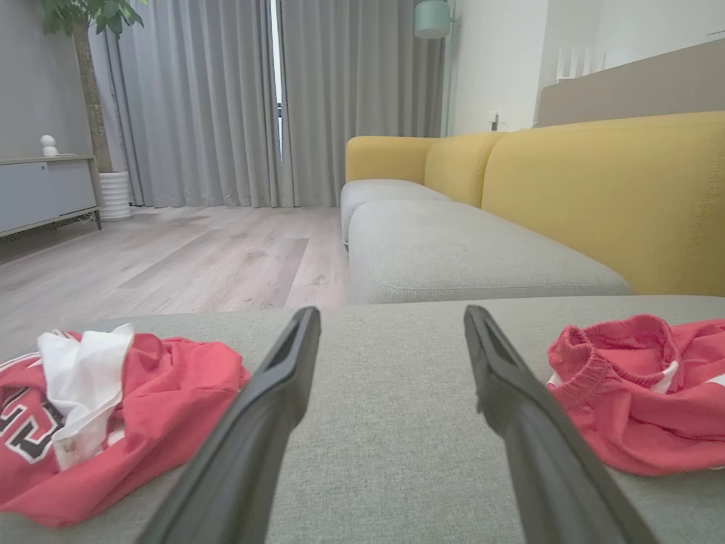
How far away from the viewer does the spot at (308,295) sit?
It's about 152 centimetres away.
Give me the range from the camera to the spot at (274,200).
Its depth is about 368 centimetres.
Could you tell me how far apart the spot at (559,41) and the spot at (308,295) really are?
~166 centimetres
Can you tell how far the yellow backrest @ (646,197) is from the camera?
Depth: 74 centimetres.
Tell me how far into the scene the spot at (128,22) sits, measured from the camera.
263 centimetres, roughly.
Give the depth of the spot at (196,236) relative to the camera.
I'd say 248 centimetres.
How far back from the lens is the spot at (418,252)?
82 centimetres.
